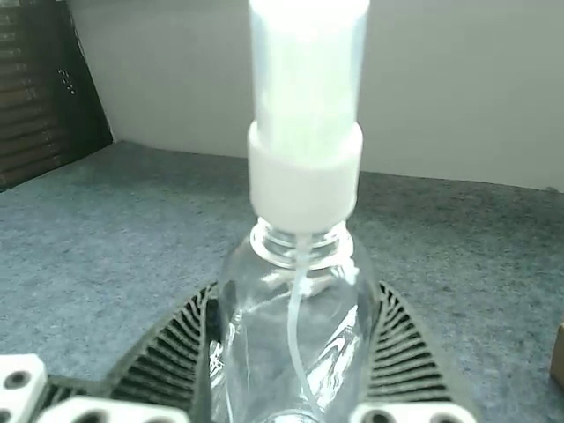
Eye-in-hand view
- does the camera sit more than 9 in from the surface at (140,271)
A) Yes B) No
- A
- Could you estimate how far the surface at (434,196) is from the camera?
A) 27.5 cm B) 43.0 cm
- B
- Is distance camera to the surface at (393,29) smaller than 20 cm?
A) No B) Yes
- A
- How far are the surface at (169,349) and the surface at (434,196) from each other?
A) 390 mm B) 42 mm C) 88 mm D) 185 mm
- A
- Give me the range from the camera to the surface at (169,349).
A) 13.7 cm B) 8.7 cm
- B
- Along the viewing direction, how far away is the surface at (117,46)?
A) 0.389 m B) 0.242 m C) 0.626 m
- C
